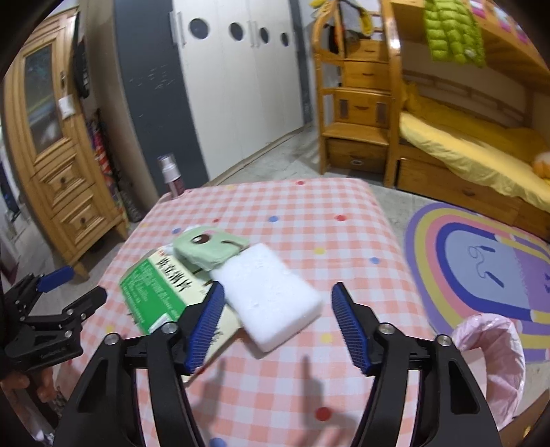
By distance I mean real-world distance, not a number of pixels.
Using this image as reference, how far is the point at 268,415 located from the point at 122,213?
1377 millimetres

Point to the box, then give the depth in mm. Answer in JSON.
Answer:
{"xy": [155, 292], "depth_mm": 188}

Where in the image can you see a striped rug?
(481, 258)

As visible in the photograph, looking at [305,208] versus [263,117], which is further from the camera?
[263,117]

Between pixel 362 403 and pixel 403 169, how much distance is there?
3.994 ft

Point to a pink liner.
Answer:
[492, 358]

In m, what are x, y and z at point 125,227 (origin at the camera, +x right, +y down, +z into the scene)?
(-0.915, -0.039, 1.036)

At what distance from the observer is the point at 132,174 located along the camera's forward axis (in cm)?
101.6

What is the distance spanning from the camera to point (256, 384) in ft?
0.465

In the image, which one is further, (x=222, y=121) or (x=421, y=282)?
(x=222, y=121)

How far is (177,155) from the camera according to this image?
1.033 m

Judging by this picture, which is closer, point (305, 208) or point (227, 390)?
point (227, 390)

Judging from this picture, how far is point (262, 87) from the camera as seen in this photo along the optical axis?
1.451 metres

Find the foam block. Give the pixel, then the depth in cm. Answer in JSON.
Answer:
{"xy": [272, 296], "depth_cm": 17.7}

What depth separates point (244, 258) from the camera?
0.709ft

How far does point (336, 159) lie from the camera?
4.387ft

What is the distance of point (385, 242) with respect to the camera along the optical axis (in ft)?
0.837

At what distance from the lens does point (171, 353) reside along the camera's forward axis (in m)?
0.061

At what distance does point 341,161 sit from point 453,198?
784 mm

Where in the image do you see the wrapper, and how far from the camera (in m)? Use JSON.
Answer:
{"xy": [206, 244], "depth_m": 0.232}

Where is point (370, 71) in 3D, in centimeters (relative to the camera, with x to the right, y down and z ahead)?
(75.6, -133.2, 122.8)

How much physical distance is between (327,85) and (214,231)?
2.619 metres
